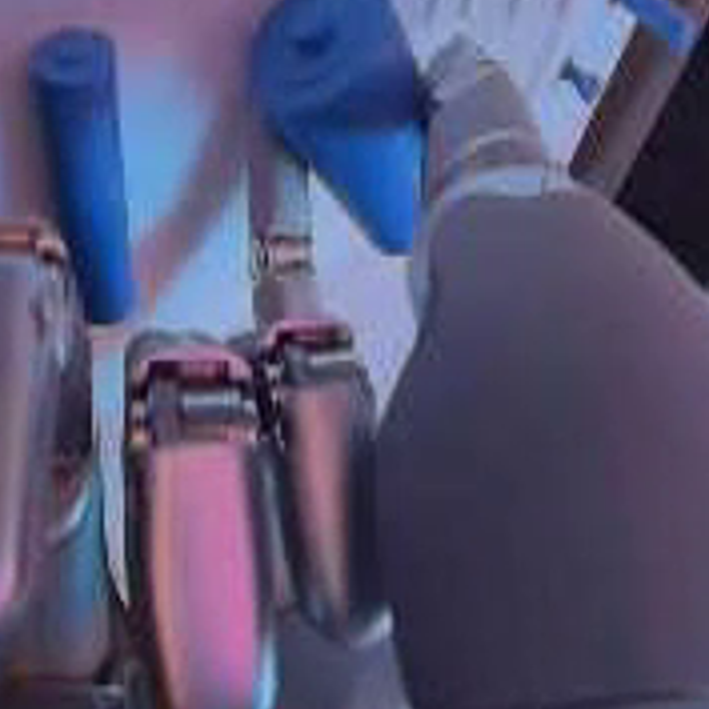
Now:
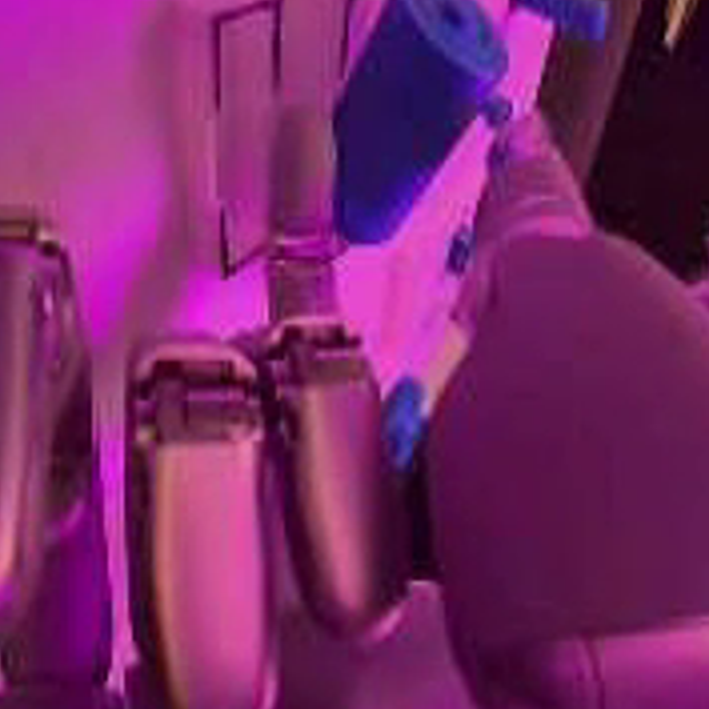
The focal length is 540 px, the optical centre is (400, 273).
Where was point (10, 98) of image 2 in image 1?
out of view
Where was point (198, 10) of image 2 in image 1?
out of view
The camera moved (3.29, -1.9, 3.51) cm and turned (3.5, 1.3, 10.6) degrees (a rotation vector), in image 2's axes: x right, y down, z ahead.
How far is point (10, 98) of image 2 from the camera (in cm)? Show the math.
In image 1: out of view, so can't triangulate
Depth: about 7.8 cm
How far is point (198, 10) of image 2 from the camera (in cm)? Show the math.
In image 1: out of view, so can't triangulate
Depth: about 9.7 cm
